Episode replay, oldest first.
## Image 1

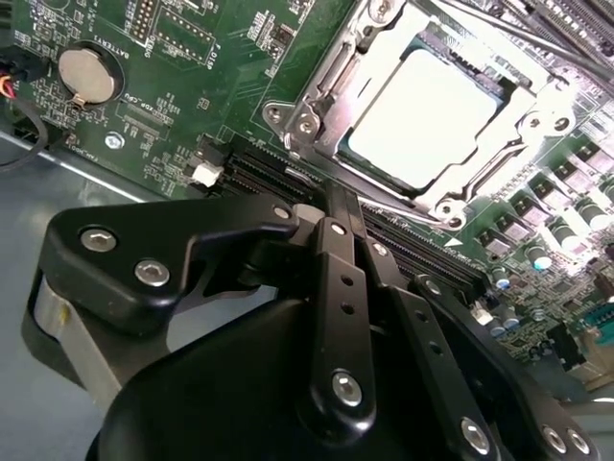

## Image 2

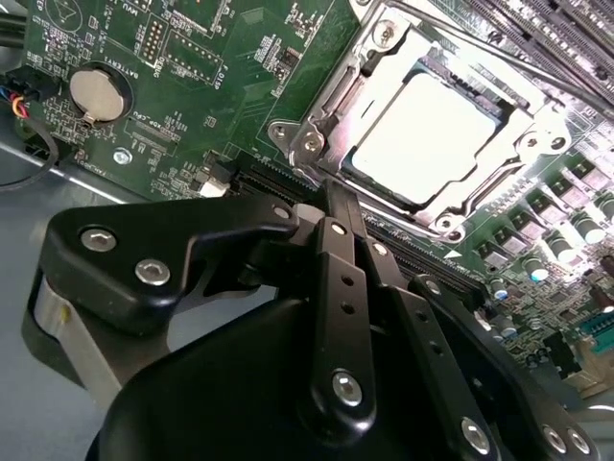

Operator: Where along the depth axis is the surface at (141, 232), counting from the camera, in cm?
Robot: 8.0 centimetres
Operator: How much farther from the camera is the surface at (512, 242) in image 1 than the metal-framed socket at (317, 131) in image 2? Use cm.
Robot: 2.7 centimetres
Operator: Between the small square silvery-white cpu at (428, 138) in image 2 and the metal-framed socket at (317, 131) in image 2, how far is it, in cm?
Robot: 4.2 centimetres
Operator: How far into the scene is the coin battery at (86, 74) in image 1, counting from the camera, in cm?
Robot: 13.8 centimetres
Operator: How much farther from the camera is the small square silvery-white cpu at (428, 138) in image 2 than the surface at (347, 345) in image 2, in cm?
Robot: 7.0 centimetres
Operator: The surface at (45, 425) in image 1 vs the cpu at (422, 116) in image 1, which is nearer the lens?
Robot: the cpu at (422, 116) in image 1
